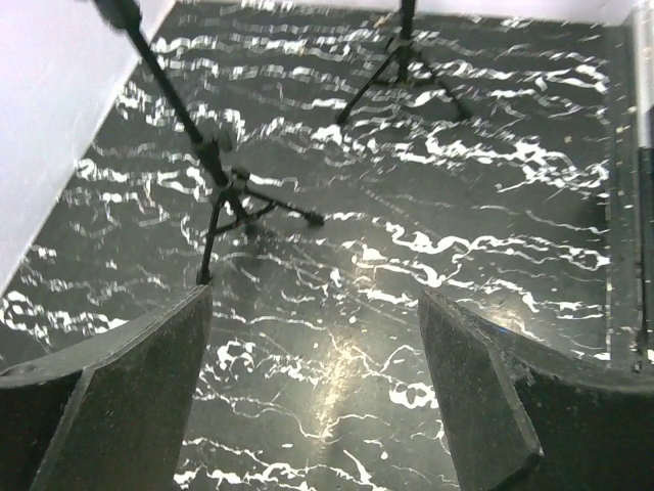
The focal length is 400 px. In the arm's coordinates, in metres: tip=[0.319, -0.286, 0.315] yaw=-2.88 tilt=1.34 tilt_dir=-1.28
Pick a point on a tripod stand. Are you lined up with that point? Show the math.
Tripod stand: pixel (228, 191)
Where the gripper would land if lowered vertically: (355, 394)
Gap right in the image ≈ -0.120 m
Gap up in the image ≈ 0.190 m
Image right, in the arm's axes = (cos(yaw), sin(yaw)) = (cos(-2.88), sin(-2.88)) = (-0.966, -0.259)
Image up, in the arm's axes = (-sin(yaw), cos(yaw)) = (0.259, -0.966)
Move = gap right · image right + gap up · image up = -0.120 · (-0.966, -0.259) + 0.190 · (0.259, -0.966) = (0.165, -0.152) m
New position = tip + move = (0.319, -0.286) + (0.165, -0.152) = (0.484, -0.438) m
Distance to move = √(0.165² + (-0.152)²) = 0.224 m
Lined up (within 0.02 m)? 0.224 ≥ 0.02, so no
